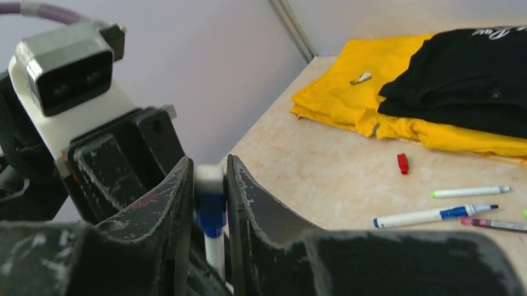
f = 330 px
Prompt: How far does the camera sit from the white pen @ [461, 192]? [cm] Reply in plain English.
Response: I'd estimate 41.0 cm.

Prompt: What's the sideways correction so the jaws line up with the white pen @ [461, 192]? [cm] Reply in plain English.
Response: Something like 31.4 cm to the right.

